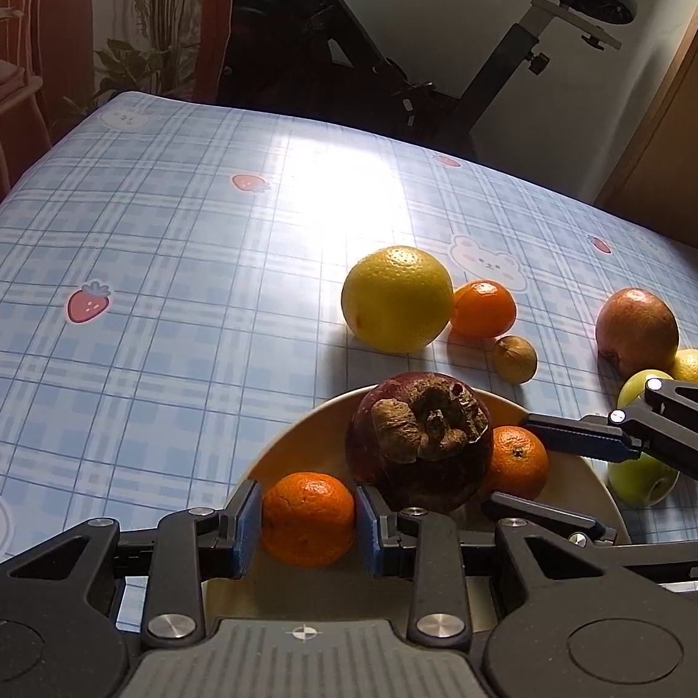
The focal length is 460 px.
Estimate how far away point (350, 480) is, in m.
0.179
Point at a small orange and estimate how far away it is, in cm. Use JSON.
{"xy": [309, 507], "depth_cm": 14.1}
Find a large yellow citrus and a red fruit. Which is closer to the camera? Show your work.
Large yellow citrus: pixel (398, 300), depth ~ 20.7 cm
Red fruit: pixel (636, 330), depth ~ 24.2 cm
Depths: 20.7 < 24.2
Answer: large yellow citrus
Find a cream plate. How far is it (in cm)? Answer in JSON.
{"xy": [572, 489], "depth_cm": 19.2}
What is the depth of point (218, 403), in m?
0.210
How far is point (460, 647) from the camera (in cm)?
5.7
